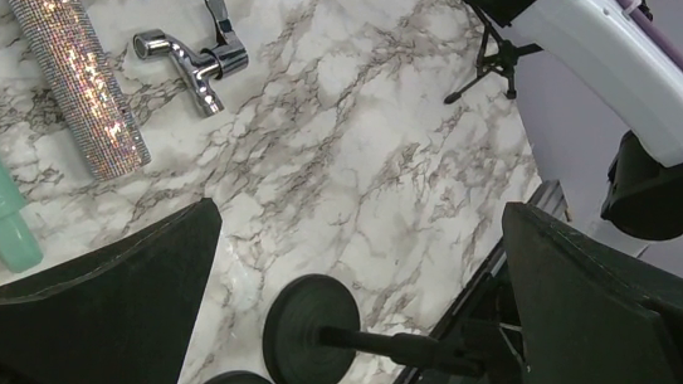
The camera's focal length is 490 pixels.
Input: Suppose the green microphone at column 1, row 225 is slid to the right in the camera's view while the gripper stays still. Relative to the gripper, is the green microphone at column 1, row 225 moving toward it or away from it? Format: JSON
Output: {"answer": "toward it"}
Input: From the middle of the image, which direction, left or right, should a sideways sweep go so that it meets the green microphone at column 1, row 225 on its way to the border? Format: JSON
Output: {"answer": "left"}
